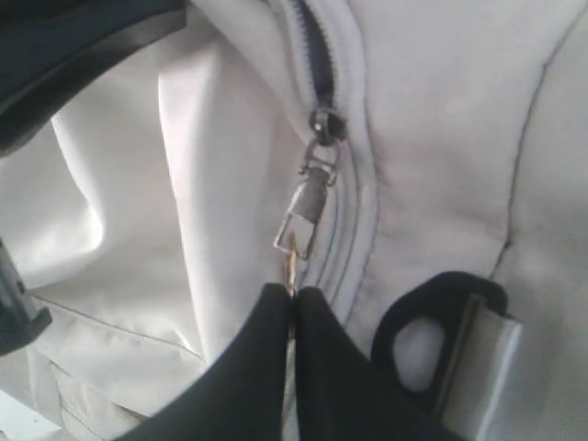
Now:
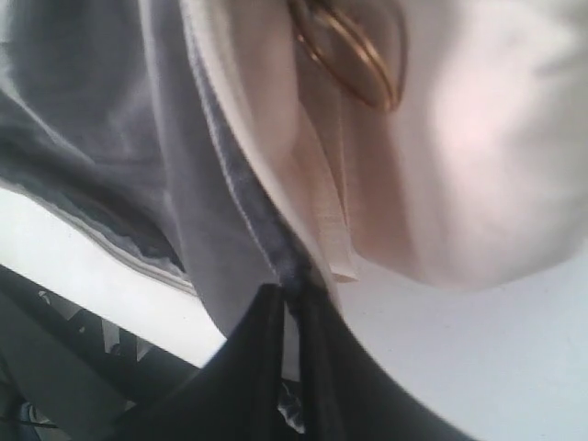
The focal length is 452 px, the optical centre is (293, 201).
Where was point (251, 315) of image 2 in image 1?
on the gripper
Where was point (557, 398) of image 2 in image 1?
out of view
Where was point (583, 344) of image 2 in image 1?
out of view
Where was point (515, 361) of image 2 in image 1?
out of view
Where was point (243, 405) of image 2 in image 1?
on the gripper
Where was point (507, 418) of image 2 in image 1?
out of view
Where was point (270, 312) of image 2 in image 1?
on the gripper
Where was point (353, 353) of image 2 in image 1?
on the gripper
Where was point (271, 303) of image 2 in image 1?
on the gripper
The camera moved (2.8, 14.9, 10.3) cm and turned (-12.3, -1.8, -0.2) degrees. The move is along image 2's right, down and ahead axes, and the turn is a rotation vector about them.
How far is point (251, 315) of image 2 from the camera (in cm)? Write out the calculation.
Same point in image 1: it moves with the camera, so can't triangulate
Estimated depth ≈ 9.8 cm
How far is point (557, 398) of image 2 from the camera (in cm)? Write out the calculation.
Same point in image 1: out of view, so can't triangulate
Estimated depth ≈ 20.8 cm
